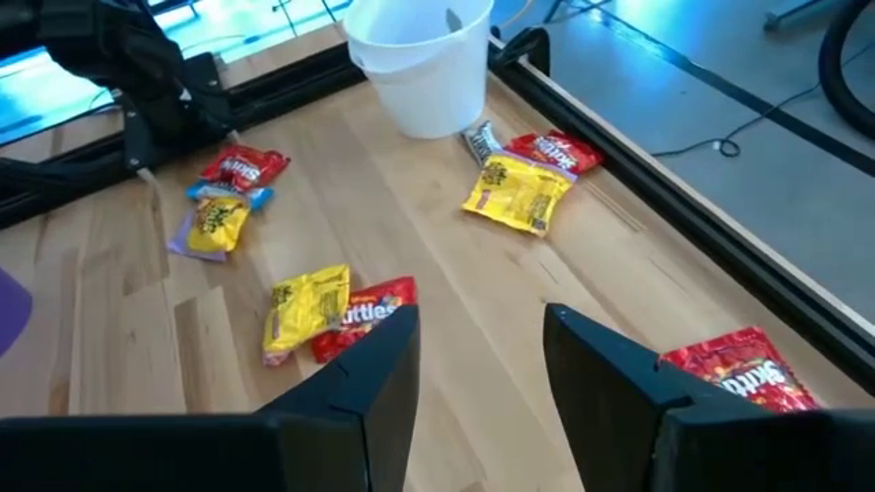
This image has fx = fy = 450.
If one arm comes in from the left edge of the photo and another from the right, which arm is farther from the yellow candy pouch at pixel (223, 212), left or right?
right
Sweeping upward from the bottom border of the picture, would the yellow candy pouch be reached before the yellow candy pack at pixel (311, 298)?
no
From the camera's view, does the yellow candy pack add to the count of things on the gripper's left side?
yes
